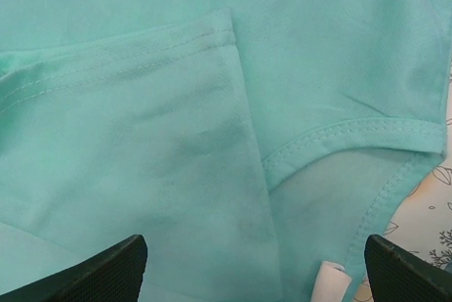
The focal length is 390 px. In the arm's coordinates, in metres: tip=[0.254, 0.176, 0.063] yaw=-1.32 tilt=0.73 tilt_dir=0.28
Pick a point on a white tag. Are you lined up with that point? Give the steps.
White tag: pixel (332, 282)
Going straight down, the gripper lands at: (259, 217)
Gap right in the image: about 0.037 m
Gap up in the image: about -0.032 m
Image right, in the arm's axes = (cos(yaw), sin(yaw)) = (cos(-1.32), sin(-1.32)) = (0.248, -0.969)
Image up, in the arm's axes = (-sin(yaw), cos(yaw)) = (0.969, 0.248)
Move = gap right * image right + gap up * image up = 0.037 * (0.248, -0.969) + (-0.032) * (0.969, 0.248) = (-0.022, -0.044) m
Target = tip + move = (0.254, 0.176) + (-0.022, -0.044) = (0.232, 0.132) m
Length of the move = sqrt((-0.022)^2 + (-0.044)^2) = 0.049 m
Lined up (within 0.02 m)? 0.049 >= 0.02, so no
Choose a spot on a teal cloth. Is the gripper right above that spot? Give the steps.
Teal cloth: pixel (80, 147)
Going straight down, the gripper lands at: (259, 217)
Gap right in the image: about -0.092 m
Gap up in the image: about 0.037 m
Image right, in the arm's axes = (cos(yaw), sin(yaw)) = (cos(-1.32), sin(-1.32)) = (0.248, -0.969)
Image up, in the arm's axes = (-sin(yaw), cos(yaw)) = (0.969, 0.248)
Move = gap right * image right + gap up * image up = -0.092 * (0.248, -0.969) + 0.037 * (0.969, 0.248) = (0.013, 0.098) m
Target = tip + move = (0.254, 0.176) + (0.013, 0.098) = (0.267, 0.274) m
Length of the move = sqrt(0.013^2 + 0.098^2) = 0.099 m
Lined up (within 0.02 m)? 0.099 >= 0.02, so no
